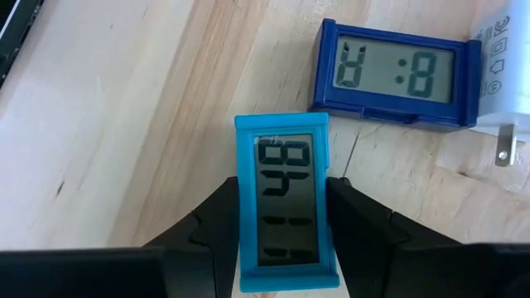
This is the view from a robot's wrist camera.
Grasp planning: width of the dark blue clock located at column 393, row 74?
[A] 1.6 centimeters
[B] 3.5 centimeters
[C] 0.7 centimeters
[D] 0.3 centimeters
[B]
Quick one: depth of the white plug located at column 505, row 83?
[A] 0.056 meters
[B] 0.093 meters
[B]
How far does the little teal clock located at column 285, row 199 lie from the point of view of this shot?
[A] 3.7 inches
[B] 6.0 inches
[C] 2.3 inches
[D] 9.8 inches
[A]
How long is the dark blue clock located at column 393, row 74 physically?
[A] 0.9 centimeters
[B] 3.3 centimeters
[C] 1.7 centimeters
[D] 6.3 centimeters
[D]
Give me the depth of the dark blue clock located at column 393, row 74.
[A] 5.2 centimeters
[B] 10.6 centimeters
[B]
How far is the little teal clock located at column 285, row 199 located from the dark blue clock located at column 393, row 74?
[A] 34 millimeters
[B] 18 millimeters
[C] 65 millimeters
[C]
